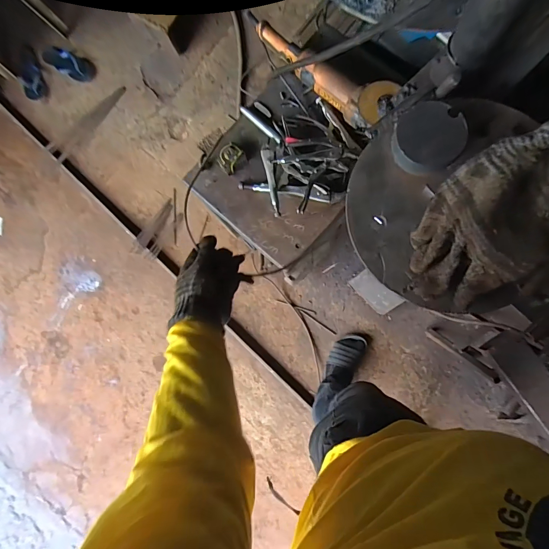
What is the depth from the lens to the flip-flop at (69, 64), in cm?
141.4
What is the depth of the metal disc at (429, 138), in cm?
38.0
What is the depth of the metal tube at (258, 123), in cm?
77.0
